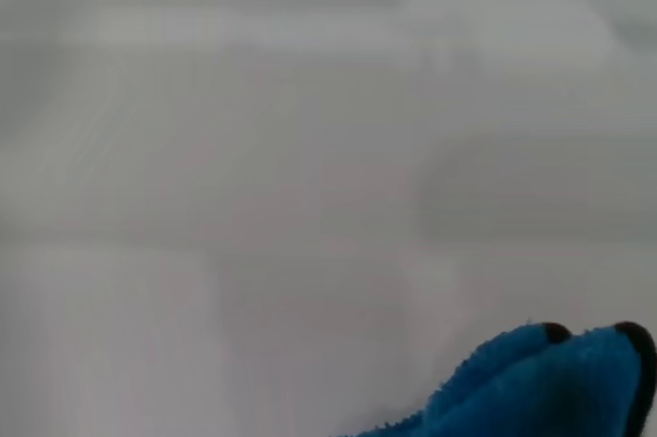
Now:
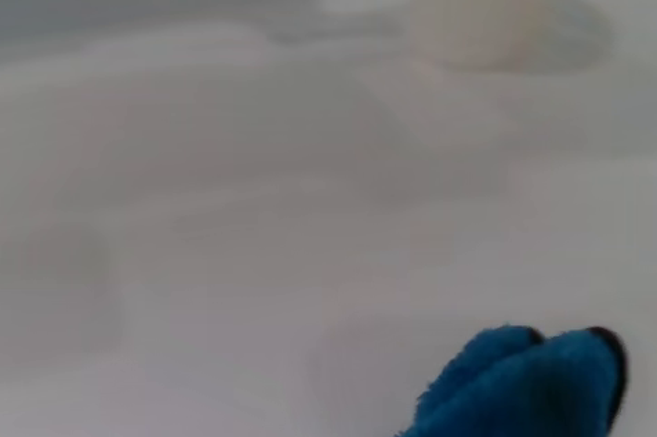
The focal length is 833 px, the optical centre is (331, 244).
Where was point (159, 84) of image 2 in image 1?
[487, 76]
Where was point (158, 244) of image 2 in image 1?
[472, 319]
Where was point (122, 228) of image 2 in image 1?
[430, 283]
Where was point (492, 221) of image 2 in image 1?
out of view
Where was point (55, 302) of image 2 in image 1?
[348, 374]
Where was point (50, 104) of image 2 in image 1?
[356, 78]
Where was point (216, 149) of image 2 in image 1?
[551, 191]
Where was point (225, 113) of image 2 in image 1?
[566, 138]
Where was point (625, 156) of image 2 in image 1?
out of view
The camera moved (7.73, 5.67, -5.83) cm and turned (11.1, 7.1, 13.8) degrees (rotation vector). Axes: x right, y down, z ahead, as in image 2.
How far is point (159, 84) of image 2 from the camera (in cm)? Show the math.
Match in image 1: (487, 76)
Lens distortion: small
Without the rotation = (487, 76) rotated by (-11.1, -7.1, -13.8) degrees = (357, 221)
Parallax in x = 357 − 159 = 198 px
Pixels from centre = 357 − 331 = 26 px
Depth = (focal length × move right − pixels from centre × move ahead) ÷ parallax = (833 × 7.73 − 26 × (-5.83)) ÷ 198 = (6439.09 − (-151.58)) ÷ 198 = 6590.67 ÷ 198 = 33.3 cm
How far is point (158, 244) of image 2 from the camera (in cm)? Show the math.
Match in image 1: (472, 319)
Lens distortion: small
Without the rotation = (472, 319) rotated by (-11.1, -7.1, -13.8) degrees = (405, 458)
Parallax in x = 405 − 158 = 247 px
Pixels from centre = 405 − 331 = 74 px
Depth = (focal length × move right − pixels from centre × move ahead) ÷ parallax = (833 × 7.73 − 74 × (-5.83)) ÷ 247 = (6439.09 − (-431.42)) ÷ 247 = 6870.51 ÷ 247 = 27.8 cm
